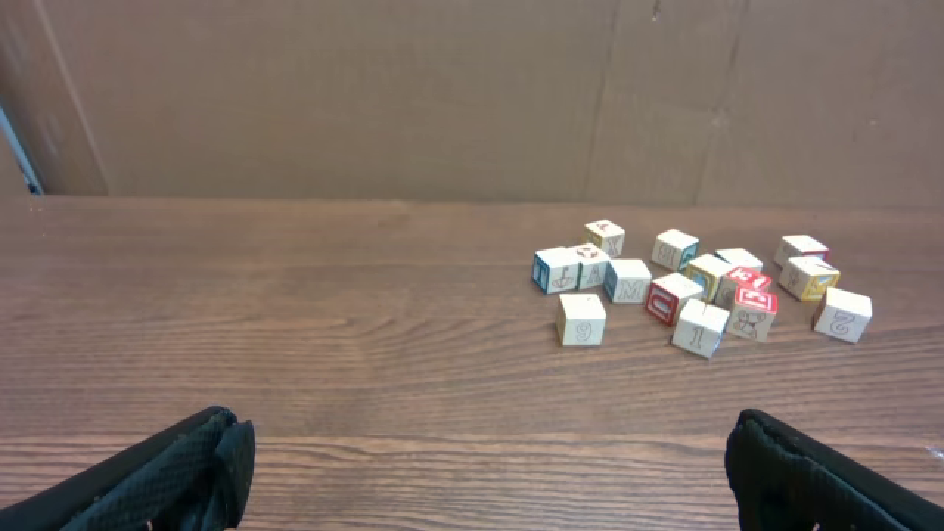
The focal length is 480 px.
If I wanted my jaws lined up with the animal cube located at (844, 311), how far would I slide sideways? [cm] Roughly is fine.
right 29 cm

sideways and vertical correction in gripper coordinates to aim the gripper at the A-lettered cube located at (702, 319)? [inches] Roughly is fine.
right 7 in / down 5 in

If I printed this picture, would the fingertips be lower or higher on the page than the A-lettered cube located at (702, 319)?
lower

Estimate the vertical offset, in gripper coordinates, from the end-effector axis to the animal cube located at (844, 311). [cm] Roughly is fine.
down 12 cm

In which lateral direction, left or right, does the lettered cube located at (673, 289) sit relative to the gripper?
right

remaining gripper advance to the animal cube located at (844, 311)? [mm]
250 mm

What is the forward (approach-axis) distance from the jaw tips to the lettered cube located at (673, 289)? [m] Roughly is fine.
0.27 m

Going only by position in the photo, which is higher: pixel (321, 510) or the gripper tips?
the gripper tips

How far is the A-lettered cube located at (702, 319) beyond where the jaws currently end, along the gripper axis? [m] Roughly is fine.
0.23 m

